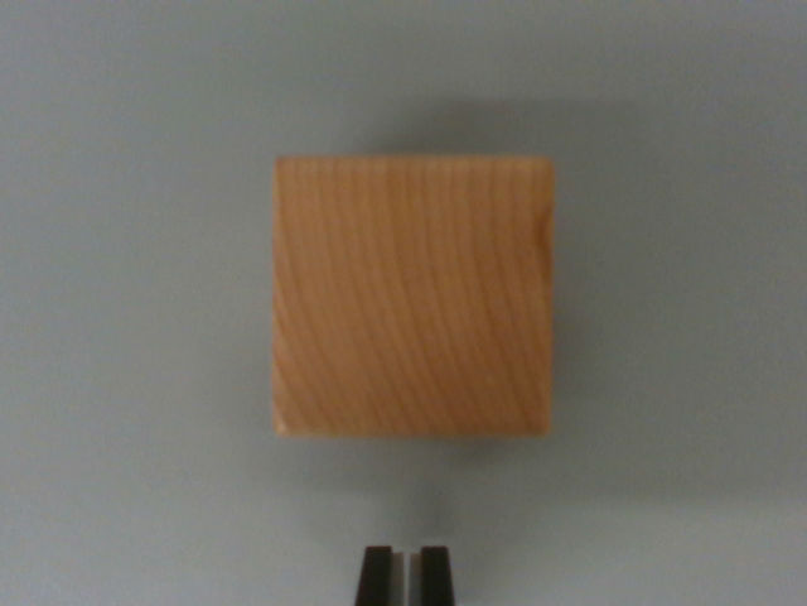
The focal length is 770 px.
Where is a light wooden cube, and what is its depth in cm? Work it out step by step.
Position in the image: (412, 297)
Edge pixels: (410, 434), (413, 155)
Span in the image = sqrt((413 - 410)^2 + (434 - 155)^2) = 279 px
Physical span ≈ 4.4 cm
Depth = focal length * physical span / span in the image = 770 * 4.4 / 279 = 12.1 cm
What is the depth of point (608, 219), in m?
0.164
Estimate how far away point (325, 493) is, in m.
0.162
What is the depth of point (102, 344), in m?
0.161
